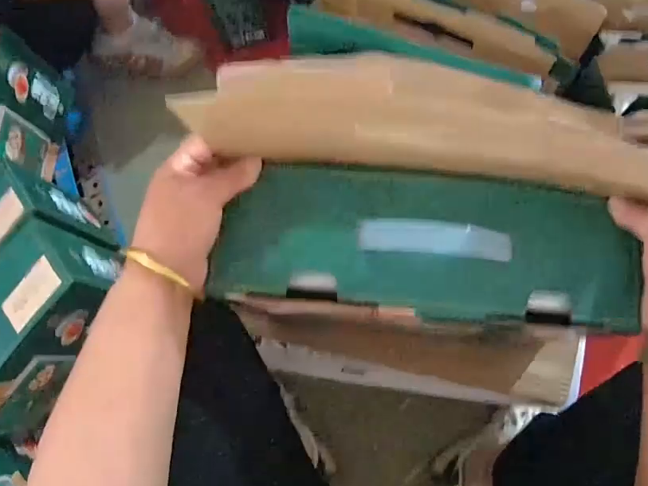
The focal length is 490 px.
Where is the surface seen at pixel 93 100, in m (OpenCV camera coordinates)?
(-0.441, -0.291, 0.859)

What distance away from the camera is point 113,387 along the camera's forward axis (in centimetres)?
26.5

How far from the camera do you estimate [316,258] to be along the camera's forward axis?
0.33 meters

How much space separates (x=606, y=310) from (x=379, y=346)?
0.25m

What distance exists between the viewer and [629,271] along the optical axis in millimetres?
309

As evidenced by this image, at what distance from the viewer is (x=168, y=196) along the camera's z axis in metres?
0.32

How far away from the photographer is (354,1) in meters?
0.61

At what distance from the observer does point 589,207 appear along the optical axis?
1.078 feet

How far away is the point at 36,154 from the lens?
0.69 m

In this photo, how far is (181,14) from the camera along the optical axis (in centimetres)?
84.4

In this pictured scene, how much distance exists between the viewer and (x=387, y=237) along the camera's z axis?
0.33 m

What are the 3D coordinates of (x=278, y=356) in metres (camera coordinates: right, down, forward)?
(-0.050, 0.125, 0.536)

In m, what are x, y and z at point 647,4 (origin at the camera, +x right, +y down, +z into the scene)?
(0.493, -0.391, 0.576)
